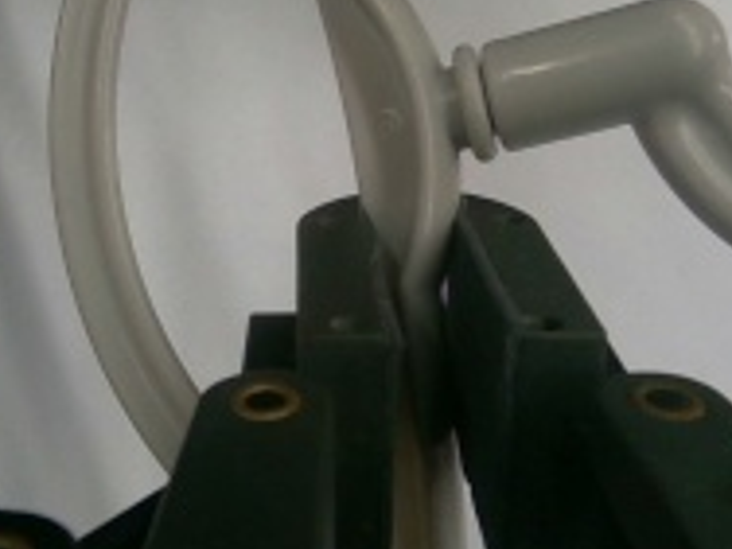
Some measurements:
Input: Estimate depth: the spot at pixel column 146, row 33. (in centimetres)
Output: 27.6 cm
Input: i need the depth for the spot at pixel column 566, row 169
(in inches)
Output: 11.9 in
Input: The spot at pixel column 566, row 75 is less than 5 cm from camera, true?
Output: no
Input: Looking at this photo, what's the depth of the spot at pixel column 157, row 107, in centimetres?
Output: 26.8 cm
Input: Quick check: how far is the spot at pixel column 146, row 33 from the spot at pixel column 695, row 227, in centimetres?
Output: 20.4 cm
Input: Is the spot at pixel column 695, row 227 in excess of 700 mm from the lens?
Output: no
